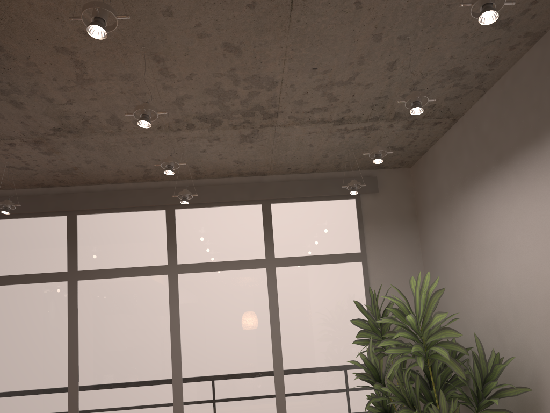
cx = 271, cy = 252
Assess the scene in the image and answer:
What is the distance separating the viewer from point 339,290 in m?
4.97

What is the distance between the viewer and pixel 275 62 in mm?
2947

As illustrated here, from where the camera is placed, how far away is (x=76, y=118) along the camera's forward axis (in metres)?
3.50

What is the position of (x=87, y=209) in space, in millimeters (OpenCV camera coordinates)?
(-1920, -450, 4954)

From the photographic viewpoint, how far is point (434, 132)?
4.27m

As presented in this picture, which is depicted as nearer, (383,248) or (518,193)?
(518,193)

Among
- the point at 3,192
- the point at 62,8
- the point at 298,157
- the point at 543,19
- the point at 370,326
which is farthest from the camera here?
the point at 3,192

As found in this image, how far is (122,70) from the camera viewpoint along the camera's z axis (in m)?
2.92

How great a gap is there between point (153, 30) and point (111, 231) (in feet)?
9.14

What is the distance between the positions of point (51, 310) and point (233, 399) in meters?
2.05

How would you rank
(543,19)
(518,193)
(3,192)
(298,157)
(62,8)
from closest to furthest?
(62,8)
(543,19)
(518,193)
(298,157)
(3,192)

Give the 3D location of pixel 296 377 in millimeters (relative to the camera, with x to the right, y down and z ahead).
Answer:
(255, 1268, 4809)

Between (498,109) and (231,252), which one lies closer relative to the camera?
(498,109)

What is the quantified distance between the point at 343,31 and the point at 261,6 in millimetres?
529

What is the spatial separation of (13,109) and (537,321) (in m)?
3.83

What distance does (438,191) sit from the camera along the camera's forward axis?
4543 millimetres

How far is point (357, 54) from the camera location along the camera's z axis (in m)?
2.93

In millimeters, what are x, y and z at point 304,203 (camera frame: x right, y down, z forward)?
(352, -527, 5102)

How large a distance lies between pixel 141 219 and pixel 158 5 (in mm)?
2883

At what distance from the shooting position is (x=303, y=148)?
442cm

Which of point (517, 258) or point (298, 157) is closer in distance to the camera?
point (517, 258)

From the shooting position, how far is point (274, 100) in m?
3.45

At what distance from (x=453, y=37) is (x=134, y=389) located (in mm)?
4066
